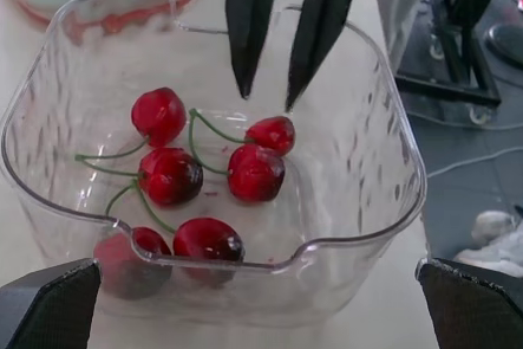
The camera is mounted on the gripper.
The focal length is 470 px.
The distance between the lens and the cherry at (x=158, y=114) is 24.3 centimeters.
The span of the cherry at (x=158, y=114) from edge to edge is 2.8 centimeters.
